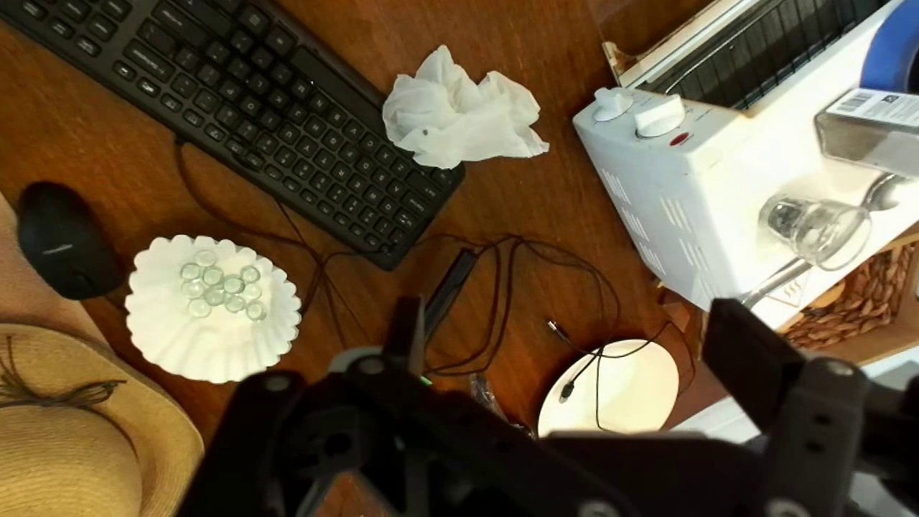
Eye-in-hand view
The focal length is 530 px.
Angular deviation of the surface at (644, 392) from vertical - 87 degrees
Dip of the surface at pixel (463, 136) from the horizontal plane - 5 degrees
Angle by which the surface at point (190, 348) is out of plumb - 38 degrees
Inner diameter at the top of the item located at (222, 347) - 13.4 centimetres
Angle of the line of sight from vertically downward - 29 degrees
